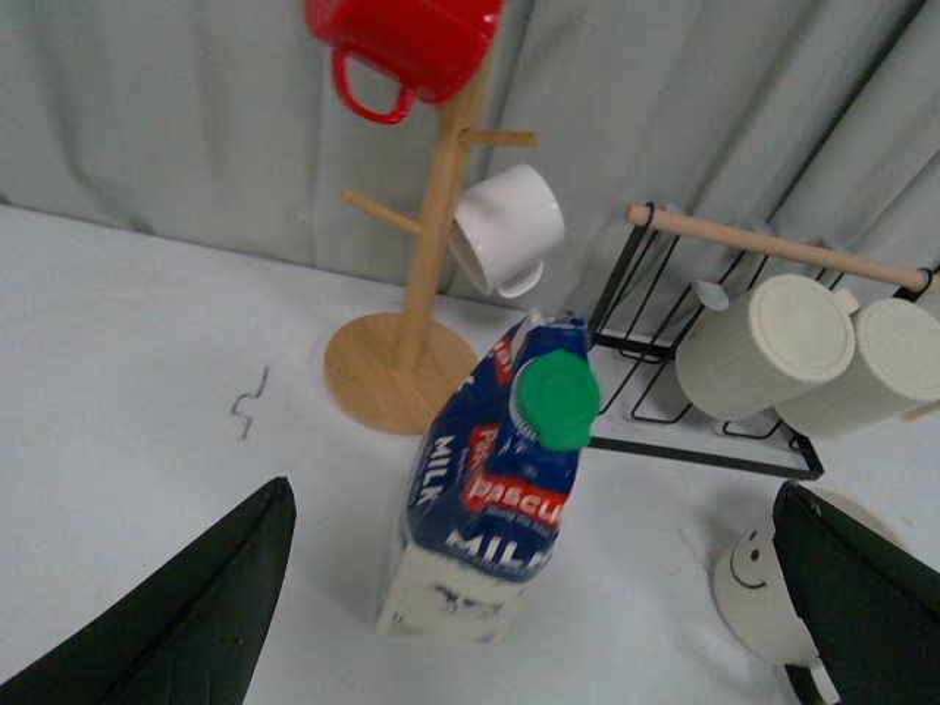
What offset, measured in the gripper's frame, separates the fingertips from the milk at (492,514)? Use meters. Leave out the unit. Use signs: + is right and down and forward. (0.000, 0.092, 0.086)
